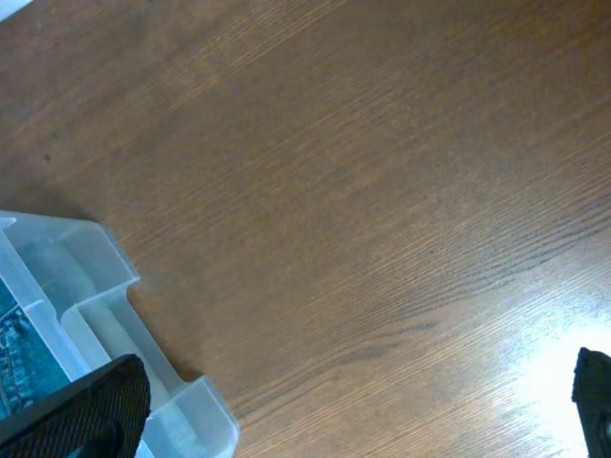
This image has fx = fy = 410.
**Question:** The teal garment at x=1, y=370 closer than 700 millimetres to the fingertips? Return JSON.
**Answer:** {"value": true}

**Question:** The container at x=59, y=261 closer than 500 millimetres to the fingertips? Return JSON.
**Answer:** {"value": true}

